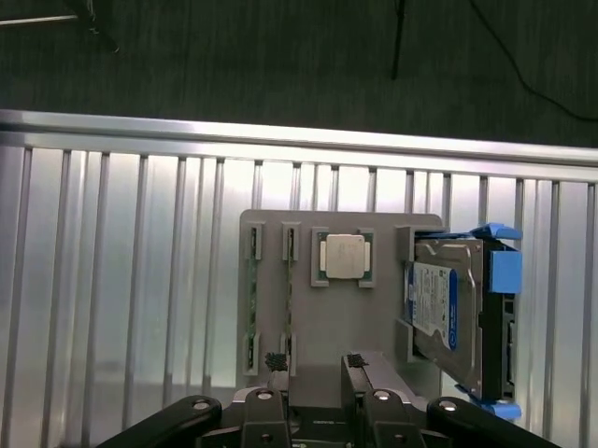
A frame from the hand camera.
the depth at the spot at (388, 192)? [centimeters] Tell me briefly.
The depth of the spot at (388, 192) is 38.5 centimeters.
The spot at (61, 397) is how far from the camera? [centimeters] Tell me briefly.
Along the camera's viewing axis, the spot at (61, 397) is 36.8 centimeters out.
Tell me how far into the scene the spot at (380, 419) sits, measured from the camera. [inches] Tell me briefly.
The range from the camera to the spot at (380, 419) is 3.5 inches.
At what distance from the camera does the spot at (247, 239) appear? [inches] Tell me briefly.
Measured from the camera, the spot at (247, 239) is 14.7 inches away.
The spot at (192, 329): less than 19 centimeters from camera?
No.
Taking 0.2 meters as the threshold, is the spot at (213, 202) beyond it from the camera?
Yes.
